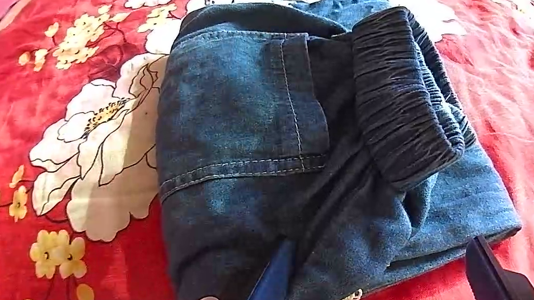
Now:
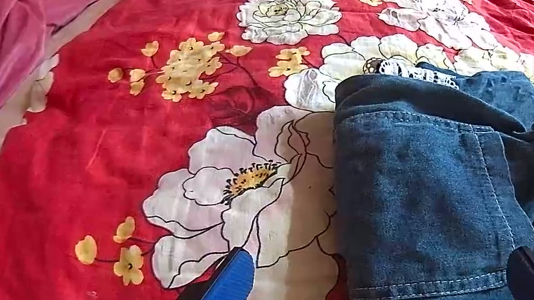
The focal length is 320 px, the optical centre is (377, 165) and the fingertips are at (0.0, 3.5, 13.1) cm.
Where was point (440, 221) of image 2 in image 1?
[223, 112]
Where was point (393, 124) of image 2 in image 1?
[206, 42]
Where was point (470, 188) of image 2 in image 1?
[260, 83]
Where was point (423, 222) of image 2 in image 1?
[208, 114]
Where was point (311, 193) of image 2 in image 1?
[147, 117]
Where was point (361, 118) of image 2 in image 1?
[183, 44]
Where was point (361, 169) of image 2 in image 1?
[172, 84]
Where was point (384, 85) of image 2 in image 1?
[209, 13]
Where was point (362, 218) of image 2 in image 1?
[165, 123]
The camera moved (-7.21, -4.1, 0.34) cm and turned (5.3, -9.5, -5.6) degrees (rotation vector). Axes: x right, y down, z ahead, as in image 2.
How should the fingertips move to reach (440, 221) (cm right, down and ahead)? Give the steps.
In image 1: (223, 112)
Lens distortion: too large to triangulate
Depth ≈ 13.7 cm
Right of the camera = (x − centre x) × depth / focal length = (440 − 377) × 13.7 / 320 = 2.7 cm
Down from the camera = (y − centre y) × depth / focal length = (221 − 165) × 13.7 / 320 = 2.4 cm
Offset = (right, down, depth) − fingertips = (2.7, 2.4, 13.7) − (0.0, 3.5, 13.1) = (2.7, -1.1, 0.6) cm
Between the fingers? maybe
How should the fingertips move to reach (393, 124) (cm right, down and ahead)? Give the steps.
In image 1: (206, 42)
Lens distortion: too large to triangulate
Depth ≈ 17.1 cm
Right of the camera = (x − centre x) × depth / focal length = (393 − 377) × 17.1 / 320 = 0.9 cm
Down from the camera = (y − centre y) × depth / focal length = (124 − 165) × 17.1 / 320 = -2.2 cm
Offset = (right, down, depth) − fingertips = (0.9, -2.2, 17.1) − (0.0, 3.5, 13.1) = (0.9, -5.7, 4.0) cm
Between the fingers? no
